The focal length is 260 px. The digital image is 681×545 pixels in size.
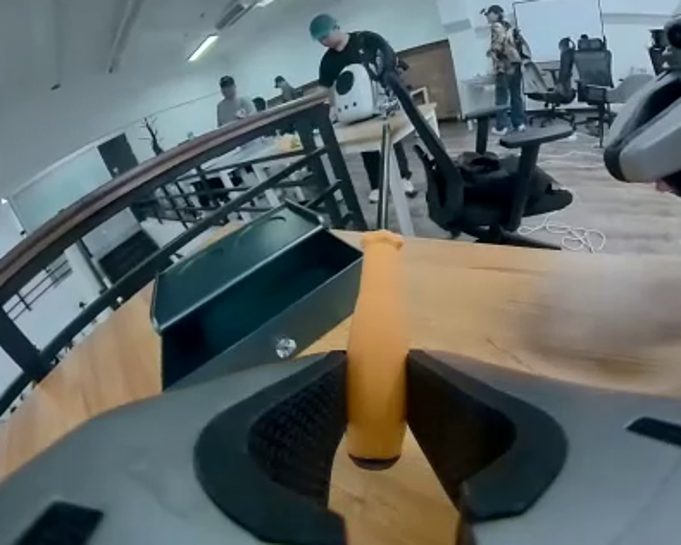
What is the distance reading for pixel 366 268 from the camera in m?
0.114

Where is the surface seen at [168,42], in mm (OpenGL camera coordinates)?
(-3489, 4162, -3378)

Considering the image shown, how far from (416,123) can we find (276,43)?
198.54 inches

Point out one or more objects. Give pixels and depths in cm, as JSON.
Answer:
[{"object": "handle", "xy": [374, 345], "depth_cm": 10.5}]

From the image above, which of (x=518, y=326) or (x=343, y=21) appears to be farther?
(x=343, y=21)

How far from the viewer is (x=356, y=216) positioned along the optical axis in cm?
129.0

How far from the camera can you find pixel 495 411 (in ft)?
0.182

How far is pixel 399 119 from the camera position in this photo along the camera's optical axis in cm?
127.3

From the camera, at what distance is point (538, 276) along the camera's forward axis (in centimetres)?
23.4

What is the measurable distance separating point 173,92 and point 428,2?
16.229 feet

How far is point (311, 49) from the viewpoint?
3621mm

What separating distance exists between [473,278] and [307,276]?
8.22 inches

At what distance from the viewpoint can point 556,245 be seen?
1.073 meters

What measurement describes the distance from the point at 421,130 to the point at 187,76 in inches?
227.77

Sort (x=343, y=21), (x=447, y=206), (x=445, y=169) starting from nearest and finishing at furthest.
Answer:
(x=445, y=169)
(x=447, y=206)
(x=343, y=21)

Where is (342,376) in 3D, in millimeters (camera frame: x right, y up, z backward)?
(0, -41, -101)

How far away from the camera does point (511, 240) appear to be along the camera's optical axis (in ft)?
3.731

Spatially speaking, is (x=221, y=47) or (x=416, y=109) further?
(x=221, y=47)
